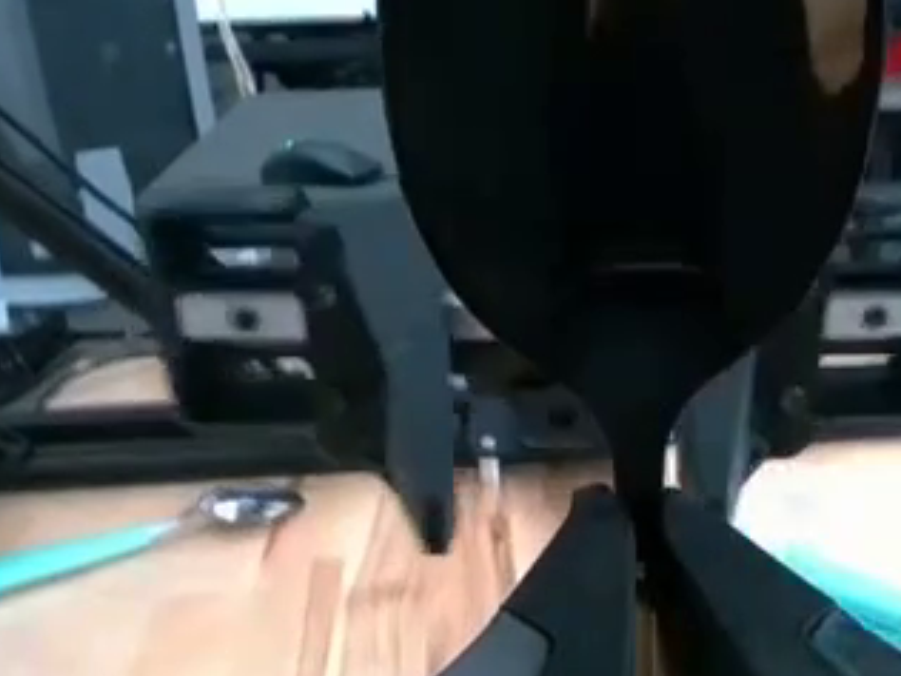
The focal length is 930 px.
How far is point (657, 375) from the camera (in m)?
0.10
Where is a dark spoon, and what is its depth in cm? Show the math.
Pixel: (631, 95)
Edges: (409, 199), (853, 199)
Size in the image = 853 − 409 = 444 px
Actual size ≈ 4.4 cm
Depth = focal length × actual size / size in the image = 930 × 4.4 / 444 = 9.2 cm
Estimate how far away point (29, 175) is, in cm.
48.2
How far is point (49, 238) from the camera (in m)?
0.48
